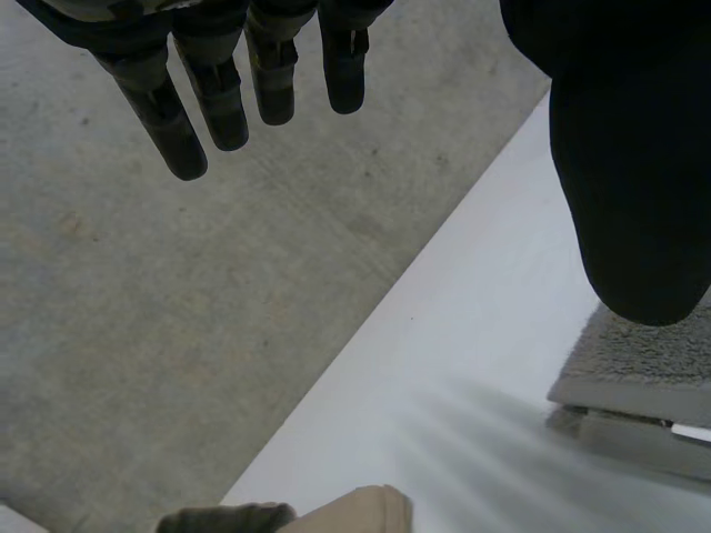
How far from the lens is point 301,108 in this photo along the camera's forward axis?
0.68 meters

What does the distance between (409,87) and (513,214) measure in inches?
12.97

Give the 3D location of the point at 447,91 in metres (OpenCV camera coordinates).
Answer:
(0.157, -0.310, 0.754)

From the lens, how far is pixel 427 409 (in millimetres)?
384

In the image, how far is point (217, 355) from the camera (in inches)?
25.10

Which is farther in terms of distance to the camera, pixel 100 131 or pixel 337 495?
pixel 100 131

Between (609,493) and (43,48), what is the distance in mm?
763

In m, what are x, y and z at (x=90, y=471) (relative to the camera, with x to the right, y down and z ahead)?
(-0.361, 0.273, 0.587)

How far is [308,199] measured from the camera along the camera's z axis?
2.232ft

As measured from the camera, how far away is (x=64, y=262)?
57.9cm

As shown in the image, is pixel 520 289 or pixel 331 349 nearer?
pixel 520 289

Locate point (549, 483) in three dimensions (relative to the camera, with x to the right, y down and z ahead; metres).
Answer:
(0.108, 0.120, 0.242)

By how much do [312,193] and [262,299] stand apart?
0.592 feet

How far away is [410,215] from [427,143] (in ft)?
0.42

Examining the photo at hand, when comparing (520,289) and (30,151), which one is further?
(30,151)

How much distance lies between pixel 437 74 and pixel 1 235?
692mm

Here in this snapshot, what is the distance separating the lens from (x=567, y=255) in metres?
0.38

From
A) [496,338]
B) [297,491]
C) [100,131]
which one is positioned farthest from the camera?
[100,131]

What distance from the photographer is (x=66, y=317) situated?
57.9 centimetres

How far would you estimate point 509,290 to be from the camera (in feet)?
1.37

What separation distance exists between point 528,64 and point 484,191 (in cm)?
30.9

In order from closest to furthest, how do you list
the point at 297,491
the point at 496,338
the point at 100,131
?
the point at 496,338
the point at 297,491
the point at 100,131

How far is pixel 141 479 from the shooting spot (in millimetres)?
606
